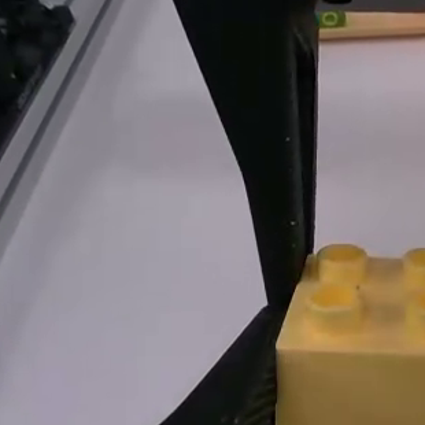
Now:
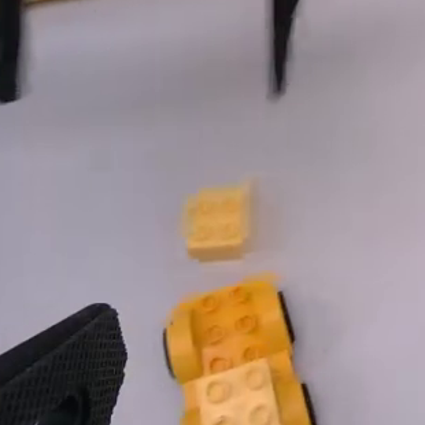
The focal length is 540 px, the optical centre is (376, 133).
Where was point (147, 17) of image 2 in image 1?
[344, 73]
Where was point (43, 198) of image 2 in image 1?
[232, 230]
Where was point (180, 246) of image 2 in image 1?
hidden
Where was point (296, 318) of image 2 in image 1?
out of view
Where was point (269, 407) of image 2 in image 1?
out of view
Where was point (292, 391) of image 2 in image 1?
out of view
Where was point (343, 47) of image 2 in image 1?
out of view
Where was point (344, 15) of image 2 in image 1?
out of view
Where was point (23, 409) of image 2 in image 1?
on the gripper
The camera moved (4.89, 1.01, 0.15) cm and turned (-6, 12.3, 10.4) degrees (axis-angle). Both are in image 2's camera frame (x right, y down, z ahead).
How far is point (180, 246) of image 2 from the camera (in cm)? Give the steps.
Same point in image 1: hidden, so can't triangulate
Depth ≈ 31.5 cm
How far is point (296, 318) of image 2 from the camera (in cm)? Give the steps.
Same point in image 1: out of view, so can't triangulate
Depth ≈ 29.2 cm
